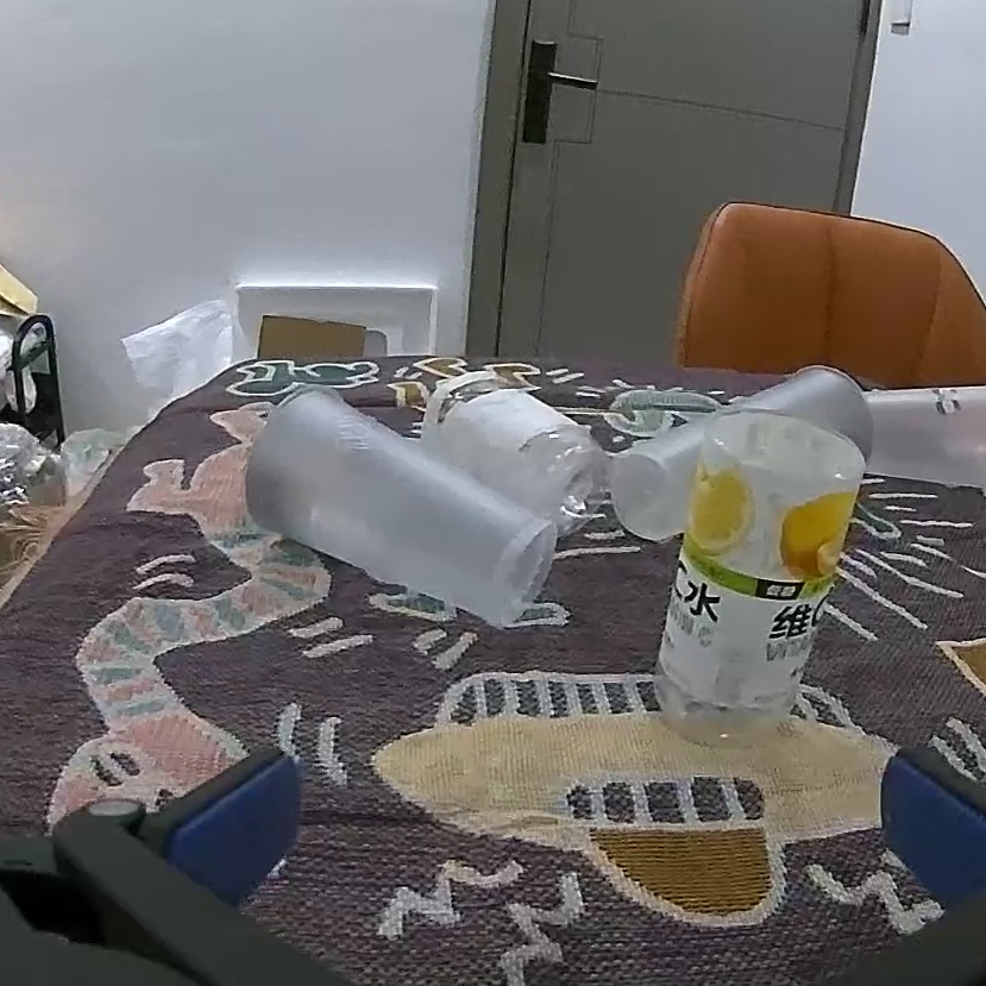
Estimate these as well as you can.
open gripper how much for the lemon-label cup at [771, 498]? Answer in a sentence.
The physical width of the lemon-label cup at [771, 498] comes out to 58 millimetres.
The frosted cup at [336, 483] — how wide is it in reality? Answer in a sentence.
Side to side, the width of the frosted cup at [336, 483] is about 66 millimetres.
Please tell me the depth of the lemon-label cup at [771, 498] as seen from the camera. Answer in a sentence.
Relative to the camera, the lemon-label cup at [771, 498] sits at a depth of 305 millimetres.
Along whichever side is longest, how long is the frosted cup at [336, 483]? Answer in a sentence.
The length of the frosted cup at [336, 483] is about 162 millimetres.
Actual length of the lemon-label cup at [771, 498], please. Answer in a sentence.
The span of the lemon-label cup at [771, 498] along its longest direction is 131 millimetres.
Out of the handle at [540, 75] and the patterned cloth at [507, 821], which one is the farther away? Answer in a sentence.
When the handle at [540, 75] and the patterned cloth at [507, 821] are compared by camera distance, the farther is the handle.
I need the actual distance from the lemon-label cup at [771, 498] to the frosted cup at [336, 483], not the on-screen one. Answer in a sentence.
Going straight from the lemon-label cup at [771, 498] to the frosted cup at [336, 483] covers 223 millimetres.
